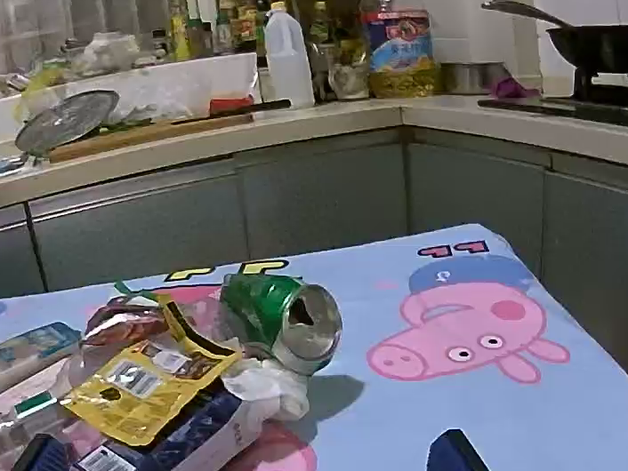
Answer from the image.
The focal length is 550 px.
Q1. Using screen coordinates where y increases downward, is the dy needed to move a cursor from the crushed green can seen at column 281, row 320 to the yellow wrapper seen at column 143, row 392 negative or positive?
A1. positive

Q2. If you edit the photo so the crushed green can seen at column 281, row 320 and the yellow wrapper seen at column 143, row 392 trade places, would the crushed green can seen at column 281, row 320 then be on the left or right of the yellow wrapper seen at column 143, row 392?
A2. left

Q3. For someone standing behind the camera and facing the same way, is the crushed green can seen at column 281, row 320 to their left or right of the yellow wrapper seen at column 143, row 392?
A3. right

